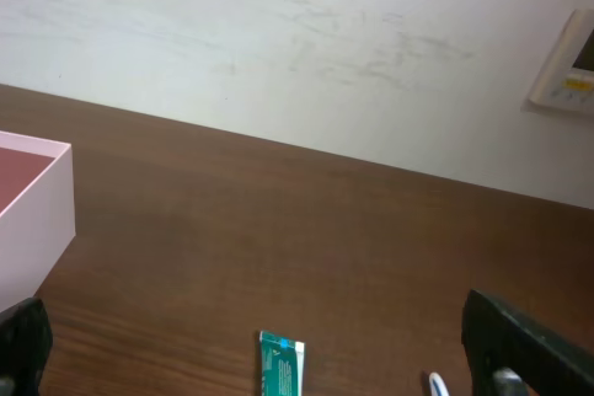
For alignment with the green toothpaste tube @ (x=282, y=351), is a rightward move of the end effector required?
Yes.
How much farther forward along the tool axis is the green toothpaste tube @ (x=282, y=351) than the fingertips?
5.3 in.
